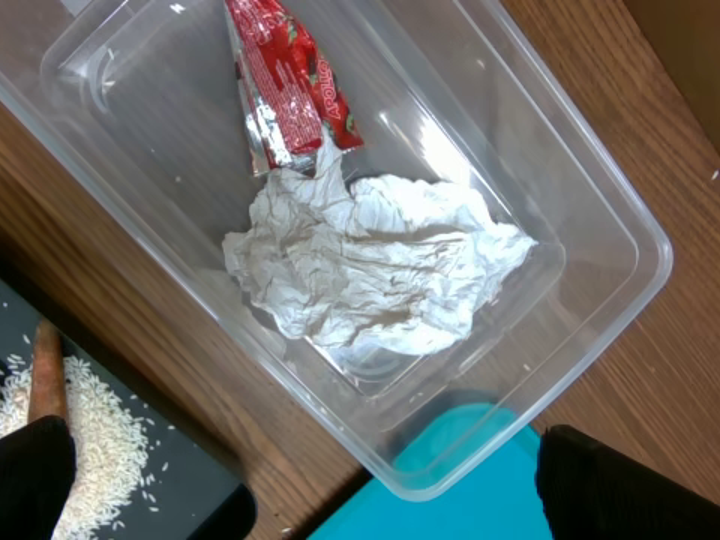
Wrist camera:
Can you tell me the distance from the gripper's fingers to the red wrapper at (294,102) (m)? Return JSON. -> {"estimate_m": 0.217}
